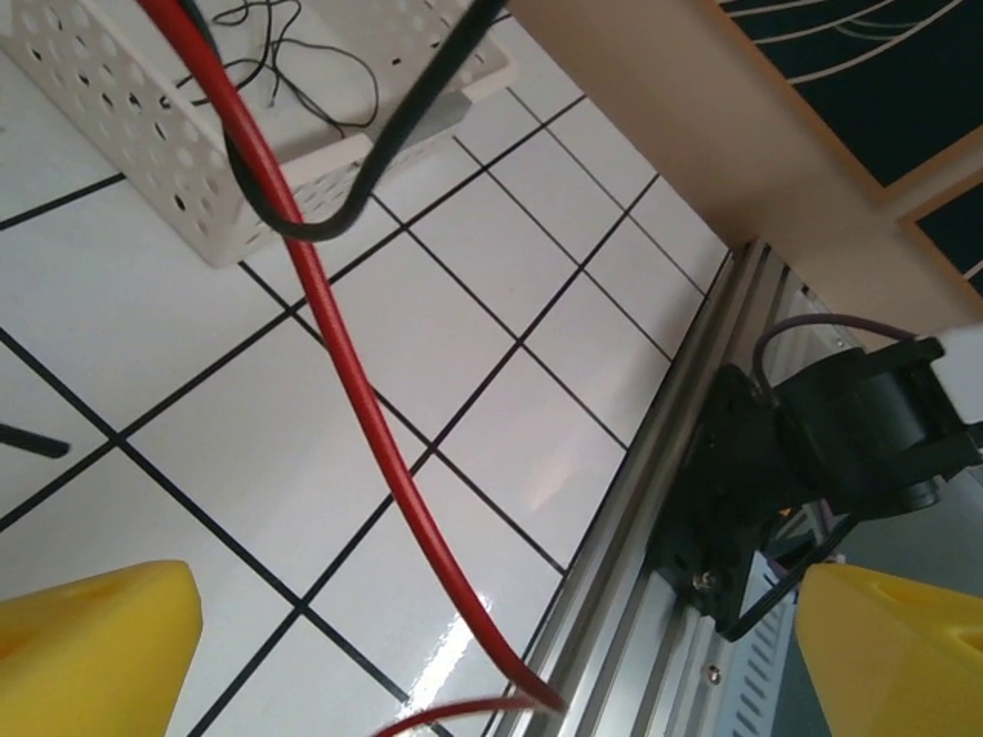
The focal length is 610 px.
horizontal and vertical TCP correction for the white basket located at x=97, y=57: 158 mm left, 78 mm up
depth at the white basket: 239 mm
